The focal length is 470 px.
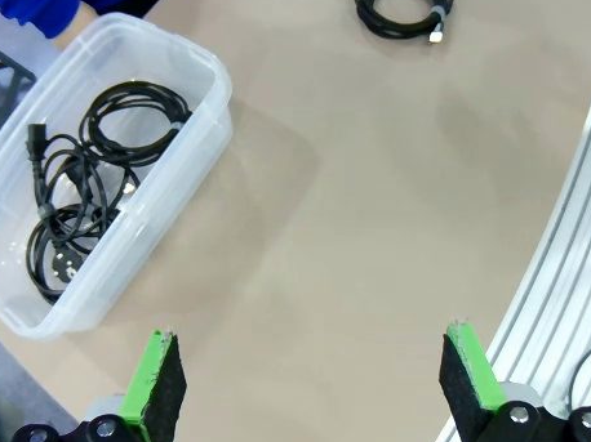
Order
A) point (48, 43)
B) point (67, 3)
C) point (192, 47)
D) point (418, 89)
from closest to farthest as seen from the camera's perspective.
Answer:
point (192, 47) < point (418, 89) < point (67, 3) < point (48, 43)

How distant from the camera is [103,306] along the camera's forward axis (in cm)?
46.9

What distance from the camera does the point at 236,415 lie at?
17.51 inches

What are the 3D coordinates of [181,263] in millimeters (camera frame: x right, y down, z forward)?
(-125, 46, 500)

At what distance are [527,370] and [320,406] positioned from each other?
0.999 feet

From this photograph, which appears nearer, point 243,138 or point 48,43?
point 243,138

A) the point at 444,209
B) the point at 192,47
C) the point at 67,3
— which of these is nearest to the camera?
the point at 192,47

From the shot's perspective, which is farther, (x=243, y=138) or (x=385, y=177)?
(x=243, y=138)

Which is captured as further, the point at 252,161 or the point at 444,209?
the point at 252,161

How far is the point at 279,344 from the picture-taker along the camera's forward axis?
1.512 ft

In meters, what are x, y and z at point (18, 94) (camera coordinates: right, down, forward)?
(-1.224, -0.555, 1.765)

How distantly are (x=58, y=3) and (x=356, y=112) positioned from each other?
0.509 m

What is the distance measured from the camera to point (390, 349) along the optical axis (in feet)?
1.457

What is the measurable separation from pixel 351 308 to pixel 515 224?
0.197 meters

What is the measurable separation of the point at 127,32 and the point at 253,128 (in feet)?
0.611

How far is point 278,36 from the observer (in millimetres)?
572

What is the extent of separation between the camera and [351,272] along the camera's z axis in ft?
1.549

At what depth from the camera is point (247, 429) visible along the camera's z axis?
1.440 feet

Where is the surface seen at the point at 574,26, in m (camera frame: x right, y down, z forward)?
(0.383, -0.270, 0.525)

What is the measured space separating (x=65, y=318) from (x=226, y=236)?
0.631 feet

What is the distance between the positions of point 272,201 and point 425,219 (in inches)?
6.45

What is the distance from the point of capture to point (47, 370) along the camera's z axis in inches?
19.10

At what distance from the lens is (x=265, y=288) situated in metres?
0.480
